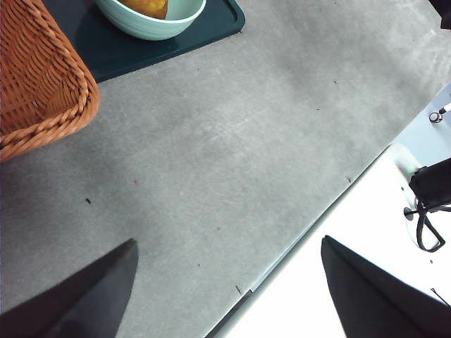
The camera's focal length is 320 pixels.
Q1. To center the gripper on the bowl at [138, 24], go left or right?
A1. Left.

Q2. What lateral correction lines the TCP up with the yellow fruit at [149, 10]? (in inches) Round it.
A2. 3 in to the left.

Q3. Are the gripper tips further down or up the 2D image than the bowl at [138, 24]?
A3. Down.

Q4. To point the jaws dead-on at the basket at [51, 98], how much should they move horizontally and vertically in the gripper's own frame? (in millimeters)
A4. 148 mm to the left and 34 mm up.

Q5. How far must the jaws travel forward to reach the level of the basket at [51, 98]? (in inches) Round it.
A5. Approx. 6 in.

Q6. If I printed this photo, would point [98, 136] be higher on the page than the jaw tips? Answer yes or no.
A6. Yes.

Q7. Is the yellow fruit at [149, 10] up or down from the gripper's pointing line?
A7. Up.

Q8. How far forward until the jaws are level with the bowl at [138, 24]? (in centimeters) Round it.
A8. Approx. 23 cm.

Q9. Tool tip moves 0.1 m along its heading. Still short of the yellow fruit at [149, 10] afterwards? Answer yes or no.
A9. Yes.

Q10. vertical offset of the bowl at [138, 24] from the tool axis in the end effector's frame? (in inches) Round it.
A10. 4 in up.

